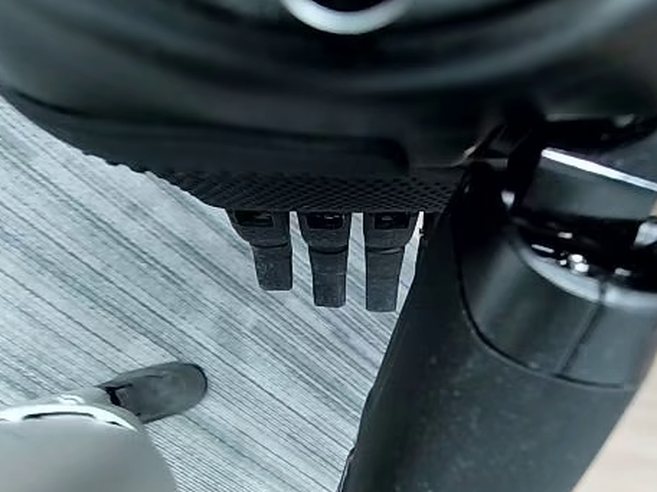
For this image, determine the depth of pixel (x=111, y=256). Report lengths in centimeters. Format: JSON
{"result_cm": 57.9}
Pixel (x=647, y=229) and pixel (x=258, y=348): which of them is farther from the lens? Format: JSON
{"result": "pixel (x=258, y=348)"}
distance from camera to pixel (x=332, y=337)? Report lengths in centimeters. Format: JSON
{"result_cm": 64.4}
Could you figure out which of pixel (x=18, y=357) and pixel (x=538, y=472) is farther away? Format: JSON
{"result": "pixel (x=18, y=357)"}
